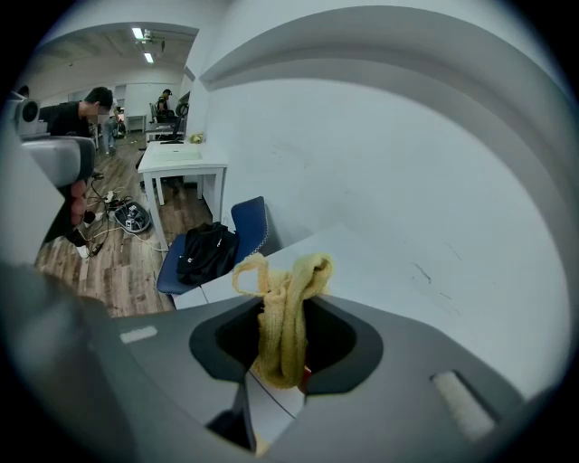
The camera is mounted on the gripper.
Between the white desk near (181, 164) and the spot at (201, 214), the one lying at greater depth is the spot at (201, 214).
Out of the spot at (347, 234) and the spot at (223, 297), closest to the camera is the spot at (223, 297).
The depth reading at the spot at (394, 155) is 27 cm.
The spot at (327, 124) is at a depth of 37 cm.
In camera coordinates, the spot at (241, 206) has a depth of 68 cm.
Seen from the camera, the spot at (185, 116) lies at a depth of 115 cm.
